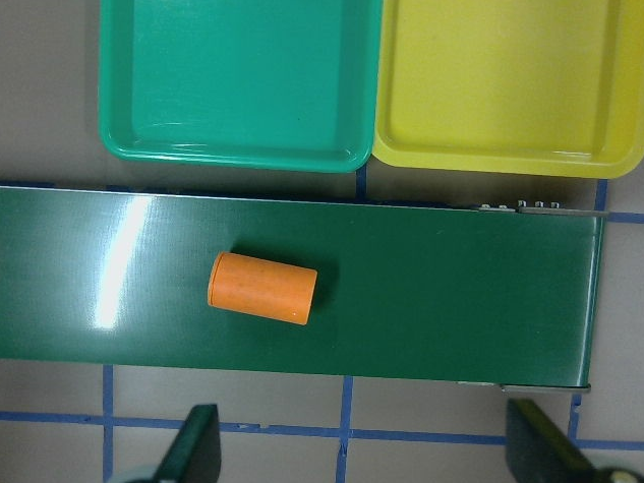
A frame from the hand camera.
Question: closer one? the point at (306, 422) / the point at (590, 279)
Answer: the point at (590, 279)

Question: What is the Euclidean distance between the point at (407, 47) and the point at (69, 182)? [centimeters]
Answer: 35.1 centimeters

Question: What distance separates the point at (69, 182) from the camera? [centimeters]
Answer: 46.4 centimeters

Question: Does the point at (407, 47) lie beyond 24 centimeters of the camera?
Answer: yes

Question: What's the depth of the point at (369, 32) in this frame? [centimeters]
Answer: 42.0 centimeters

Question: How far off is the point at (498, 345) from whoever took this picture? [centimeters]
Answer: 41.2 centimeters

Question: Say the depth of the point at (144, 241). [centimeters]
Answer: 40.6 centimeters

